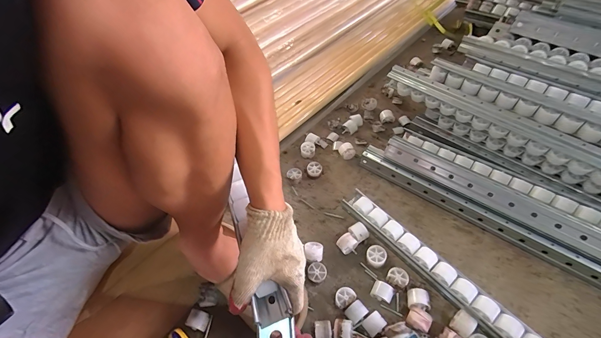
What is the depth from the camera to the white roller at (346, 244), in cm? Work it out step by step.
Edges: (341, 235), (353, 251)
Actual size across the view ≈ 3.8 cm
Size in the image = √((353 - 341)² + (251 - 235)²) = 20 px
Focal length ≈ 290 px
Depth = focal length × actual size / size in the image = 290 × 3.8 / 20 = 55.1 cm
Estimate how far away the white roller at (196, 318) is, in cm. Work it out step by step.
Edges: (187, 316), (210, 325)
Actual size across the view ≈ 4.0 cm
Size in the image = √((210 - 187)² + (325 - 316)²) = 25 px
Depth = focal length × actual size / size in the image = 290 × 4.0 / 25 = 46.4 cm
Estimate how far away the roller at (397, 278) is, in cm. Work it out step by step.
Edges: (387, 273), (409, 281)
Actual size across the view ≈ 4.2 cm
Size in the image = √((409 - 387)² + (281 - 273)²) = 23 px
Depth = focal length × actual size / size in the image = 290 × 4.2 / 23 = 53.0 cm
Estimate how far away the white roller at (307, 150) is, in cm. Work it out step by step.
Edges: (307, 141), (307, 158)
Actual size across the view ≈ 4.2 cm
Size in the image = 158 - 141 = 17 px
Depth = focal length × actual size / size in the image = 290 × 4.2 / 17 = 71.6 cm
